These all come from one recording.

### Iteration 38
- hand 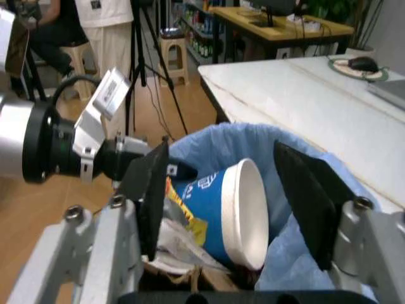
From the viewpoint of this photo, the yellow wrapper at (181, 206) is 24 centimeters away.
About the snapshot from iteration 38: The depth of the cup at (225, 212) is 20 centimeters.

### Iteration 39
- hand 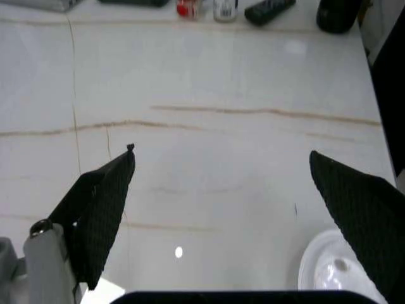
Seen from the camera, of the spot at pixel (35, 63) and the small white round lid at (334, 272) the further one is the spot at pixel (35, 63).
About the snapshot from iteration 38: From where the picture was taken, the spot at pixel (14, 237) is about 117 centimeters away.
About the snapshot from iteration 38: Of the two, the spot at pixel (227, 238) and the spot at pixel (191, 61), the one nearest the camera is the spot at pixel (227, 238).
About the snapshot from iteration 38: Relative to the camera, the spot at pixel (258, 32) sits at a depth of 145 centimeters.
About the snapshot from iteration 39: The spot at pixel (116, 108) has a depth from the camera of 33 centimeters.
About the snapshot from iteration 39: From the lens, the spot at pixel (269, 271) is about 20 centimeters away.
